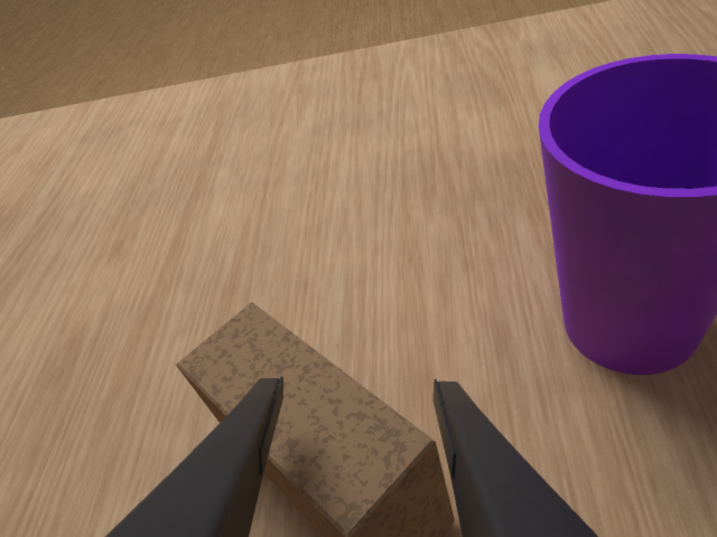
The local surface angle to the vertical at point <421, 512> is 0°.
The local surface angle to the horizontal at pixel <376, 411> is 0°.
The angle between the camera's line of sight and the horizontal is 44°.
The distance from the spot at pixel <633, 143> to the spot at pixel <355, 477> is 14.4 cm.
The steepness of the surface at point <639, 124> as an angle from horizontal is 83°.
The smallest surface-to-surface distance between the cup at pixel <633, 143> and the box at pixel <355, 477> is 7.2 cm.
